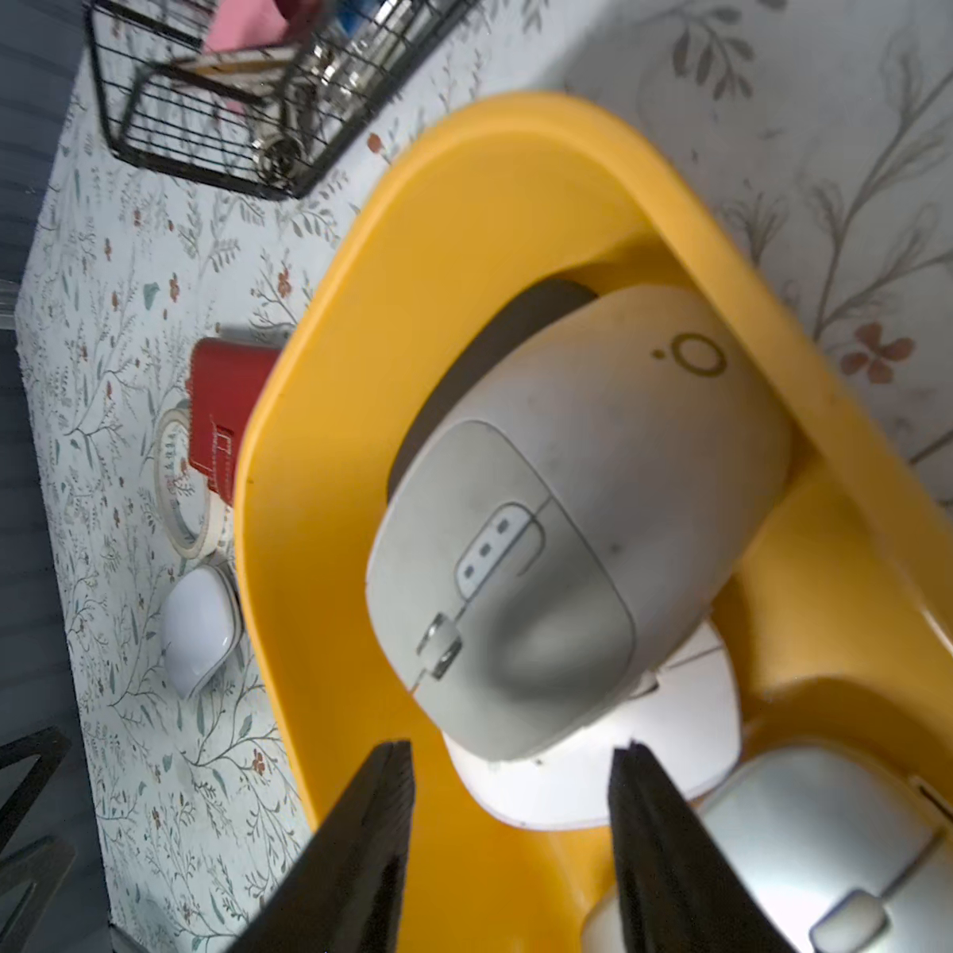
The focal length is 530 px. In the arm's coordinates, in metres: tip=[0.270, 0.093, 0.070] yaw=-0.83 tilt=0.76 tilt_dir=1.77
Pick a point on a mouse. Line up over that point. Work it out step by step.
Mouse: pixel (864, 875)
Going straight down, the gripper lands at: (552, 742)
Gap right in the picture ≈ 0.048 m
Gap up in the picture ≈ -0.020 m
Picture right, in the arm's axes = (cos(yaw), sin(yaw)) = (cos(-0.83), sin(-0.83)) = (0.675, -0.738)
Picture up, in the arm's axes = (-sin(yaw), cos(yaw)) = (0.738, 0.675)
Move = gap right × picture right + gap up × picture up = 0.048 × (0.675, -0.738) + (-0.020) × (0.738, 0.675) = (0.018, -0.049) m
New position = tip + move = (0.270, 0.093) + (0.018, -0.049) = (0.288, 0.044) m
Length of the move = √(0.018² + (-0.049)²) = 0.052 m
Lined up to begin with (within 0.02 m)? 0.052 ≥ 0.02, so no
